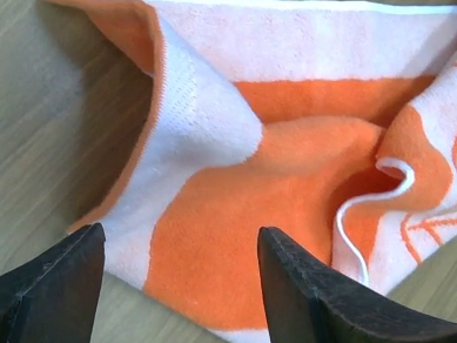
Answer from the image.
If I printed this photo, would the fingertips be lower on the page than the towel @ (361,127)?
yes
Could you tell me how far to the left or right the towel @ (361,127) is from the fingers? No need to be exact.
10 centimetres to the right
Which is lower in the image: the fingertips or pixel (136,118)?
the fingertips
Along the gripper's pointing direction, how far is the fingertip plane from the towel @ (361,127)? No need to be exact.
12 centimetres
